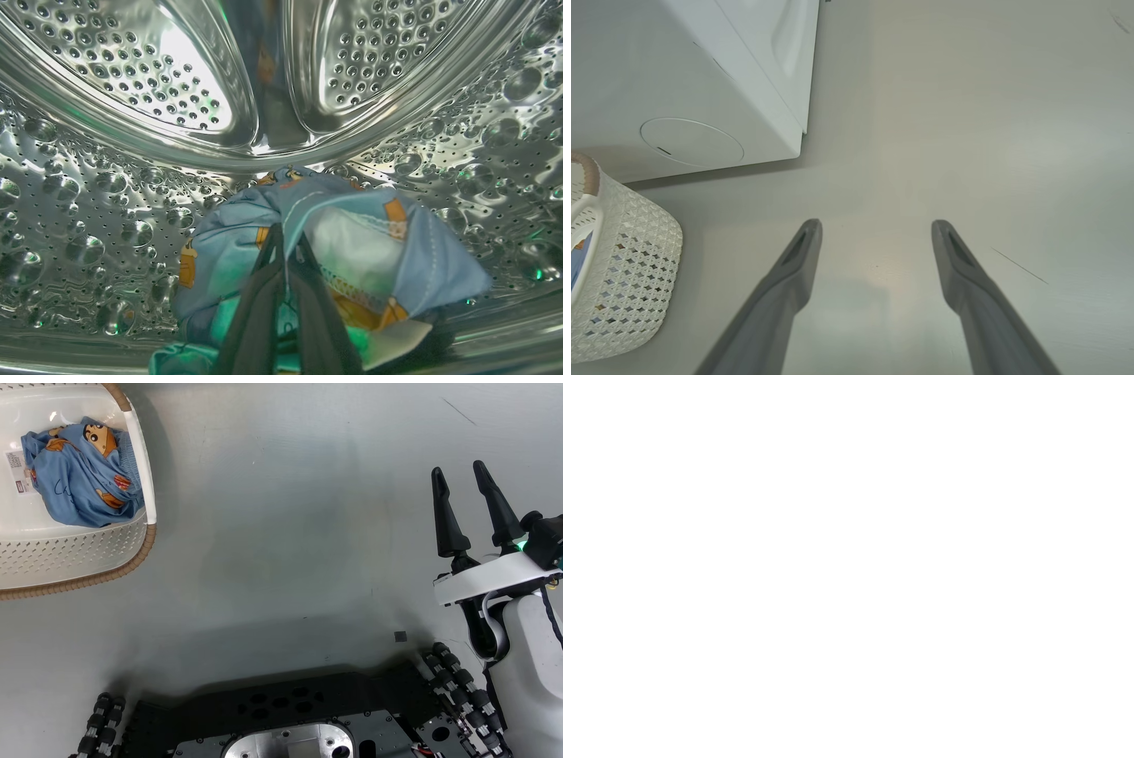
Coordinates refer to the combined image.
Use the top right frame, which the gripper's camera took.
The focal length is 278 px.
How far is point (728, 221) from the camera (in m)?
0.415
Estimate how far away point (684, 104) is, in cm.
28.4
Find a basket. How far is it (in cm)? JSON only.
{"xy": [615, 266], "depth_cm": 29.5}
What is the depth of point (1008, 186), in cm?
33.6
